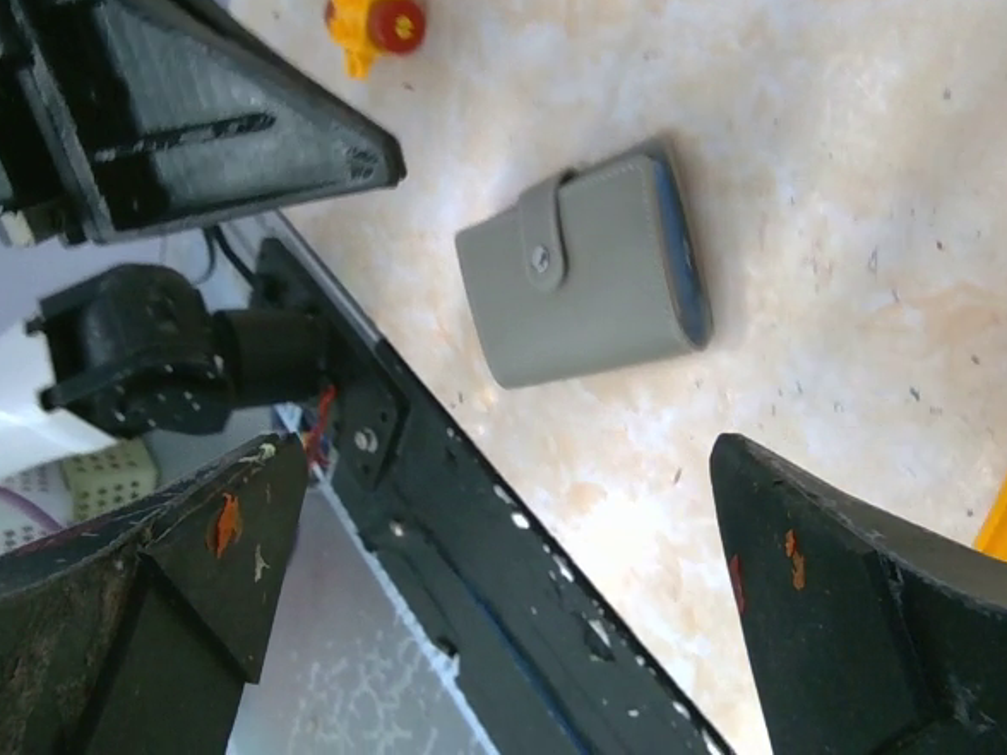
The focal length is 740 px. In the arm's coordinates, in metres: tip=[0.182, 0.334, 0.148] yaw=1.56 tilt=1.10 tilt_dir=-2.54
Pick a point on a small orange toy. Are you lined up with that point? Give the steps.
Small orange toy: at (375, 17)
Going straight down, the gripper lands at: (816, 399)
Error right in the picture ≈ -0.211 m
Error up in the picture ≈ 0.173 m
Picture right, in the arm's axes = (cos(yaw), sin(yaw)) = (cos(1.56), sin(1.56)) = (0.011, 1.000)
Picture up, in the arm's axes = (-sin(yaw), cos(yaw)) = (-1.000, 0.011)
Move = error right · picture right + error up · picture up = -0.211 · (0.011, 1.000) + 0.173 · (-1.000, 0.011) = (-0.175, -0.209) m
Target = tip + move = (0.182, 0.334) + (-0.175, -0.209) = (0.007, 0.125) m
Length of the move = √((-0.175)² + (-0.209)²) = 0.273 m
Lined up (within 0.02 m)? 0.273 ≥ 0.02, so no
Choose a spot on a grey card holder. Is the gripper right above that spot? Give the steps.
Grey card holder: at (581, 274)
Going straight down, the gripper lands at: (816, 399)
Error right in the picture ≈ -0.079 m
Error up in the picture ≈ 0.042 m
Picture right, in the arm's axes = (cos(yaw), sin(yaw)) = (cos(1.56), sin(1.56)) = (0.011, 1.000)
Picture up, in the arm's axes = (-sin(yaw), cos(yaw)) = (-1.000, 0.011)
Move = error right · picture right + error up · picture up = -0.079 · (0.011, 1.000) + 0.042 · (-1.000, 0.011) = (-0.043, -0.079) m
Target = tip + move = (0.182, 0.334) + (-0.043, -0.079) = (0.139, 0.255) m
Length of the move = √((-0.043)² + (-0.079)²) = 0.090 m
Lined up (within 0.02 m)? 0.090 ≥ 0.02, so no
